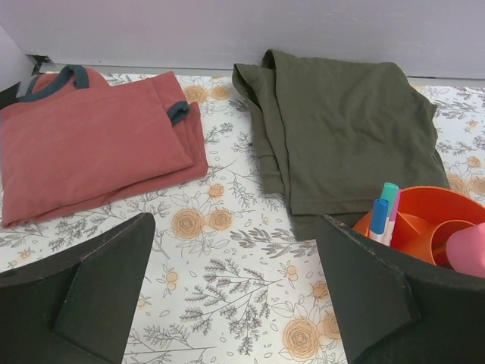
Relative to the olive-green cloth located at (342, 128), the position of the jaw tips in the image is lower.
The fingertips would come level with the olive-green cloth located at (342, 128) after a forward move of 23 centimetres.
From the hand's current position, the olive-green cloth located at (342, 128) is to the right.
